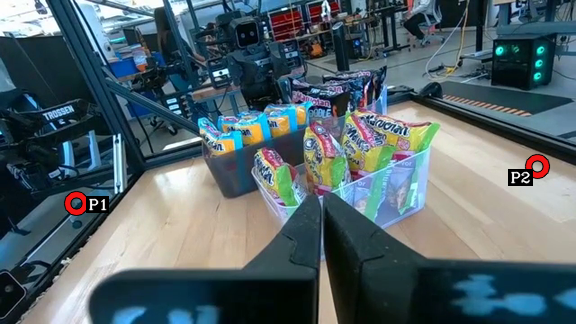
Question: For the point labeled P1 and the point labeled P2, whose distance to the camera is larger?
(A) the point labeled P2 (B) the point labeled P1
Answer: B

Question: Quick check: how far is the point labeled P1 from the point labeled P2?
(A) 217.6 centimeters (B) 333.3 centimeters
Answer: B

